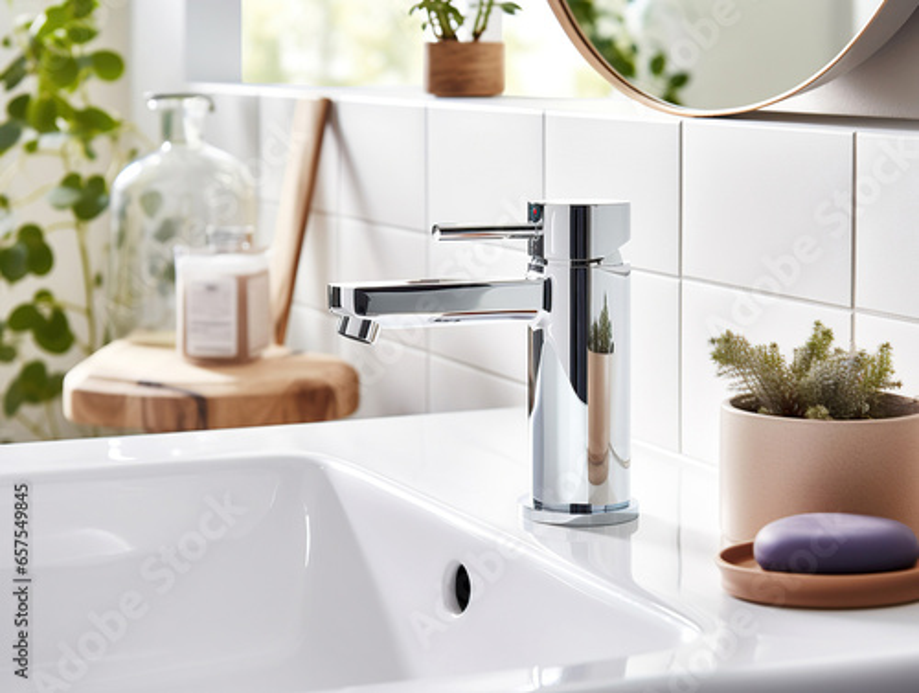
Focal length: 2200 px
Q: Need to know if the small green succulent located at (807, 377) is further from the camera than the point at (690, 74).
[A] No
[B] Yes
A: [A]
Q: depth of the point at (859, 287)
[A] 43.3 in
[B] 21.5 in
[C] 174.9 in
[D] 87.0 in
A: [A]
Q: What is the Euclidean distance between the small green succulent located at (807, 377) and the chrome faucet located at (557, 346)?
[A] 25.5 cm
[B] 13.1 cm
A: [B]
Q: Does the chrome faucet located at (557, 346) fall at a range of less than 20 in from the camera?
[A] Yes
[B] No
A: [B]
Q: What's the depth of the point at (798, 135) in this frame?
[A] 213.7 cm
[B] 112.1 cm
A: [B]
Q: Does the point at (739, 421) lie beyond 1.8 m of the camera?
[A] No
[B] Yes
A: [A]
